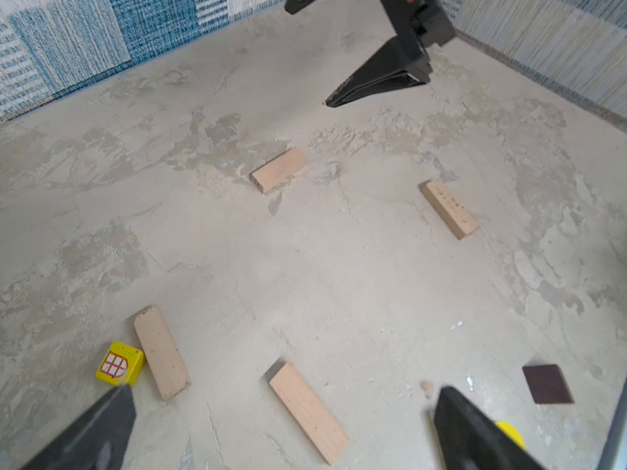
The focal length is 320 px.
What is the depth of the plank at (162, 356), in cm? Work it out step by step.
Real span ≈ 7.9 cm
Edges: (144, 308), (177, 393)
Span in the image = √((177 - 144)² + (393 - 308)²) = 91 px
Distance = focal length × real span / span in the image = 320 × 7.9 / 91 = 27.8 cm
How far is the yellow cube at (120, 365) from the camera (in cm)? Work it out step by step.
Real span ≈ 3.3 cm
Edges: (103, 358), (139, 373)
Span in the image = √((139 - 103)² + (373 - 358)²) = 39 px
Distance = focal length × real span / span in the image = 320 × 3.3 / 39 = 27.1 cm
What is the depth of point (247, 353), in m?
0.309
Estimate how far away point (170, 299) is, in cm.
33.0
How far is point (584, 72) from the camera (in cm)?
56.7
